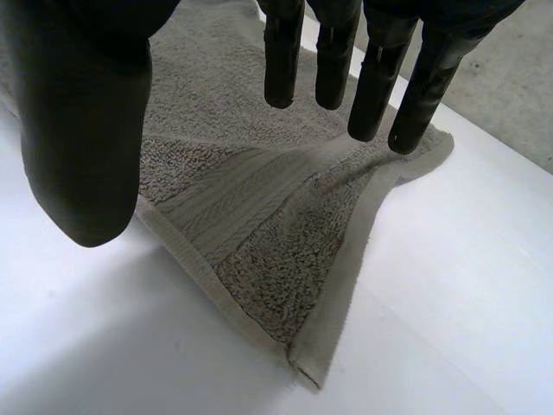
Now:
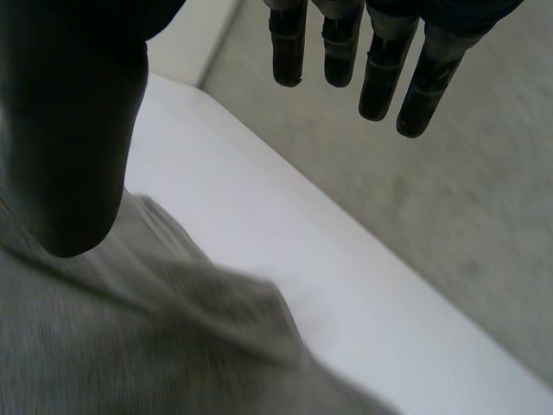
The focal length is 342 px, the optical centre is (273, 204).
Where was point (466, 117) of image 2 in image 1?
out of view
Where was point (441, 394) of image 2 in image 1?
[501, 227]
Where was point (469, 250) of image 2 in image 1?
[526, 118]
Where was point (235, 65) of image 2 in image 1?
out of view
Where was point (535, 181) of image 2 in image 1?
out of view
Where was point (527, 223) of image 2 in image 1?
out of view
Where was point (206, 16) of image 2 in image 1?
out of view
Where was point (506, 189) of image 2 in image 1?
out of view
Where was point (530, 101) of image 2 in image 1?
out of view
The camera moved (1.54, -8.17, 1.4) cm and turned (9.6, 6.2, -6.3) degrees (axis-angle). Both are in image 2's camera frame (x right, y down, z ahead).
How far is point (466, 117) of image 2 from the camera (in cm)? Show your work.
In image 1: out of view, so can't triangulate
Depth ≈ 57.0 cm
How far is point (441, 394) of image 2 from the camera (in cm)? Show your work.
In image 1: (501, 227)
Lens distortion: small
Corrected for the turn = (501, 227) rotated by (-9.6, -6.2, 6.3) degrees = (450, 305)
Disparity in y = 305 - 394 = -89 px
Pixels from centre = 305 - 204 = 101 px
Depth = (focal length × move down - pixels from centre × move ahead) / disparity = (342 × (-8.17) - 101 × 1.4) / (-89) = (-2794.14 - 141.4) / (-89) = -2935.54 / (-89) = 33.0 cm
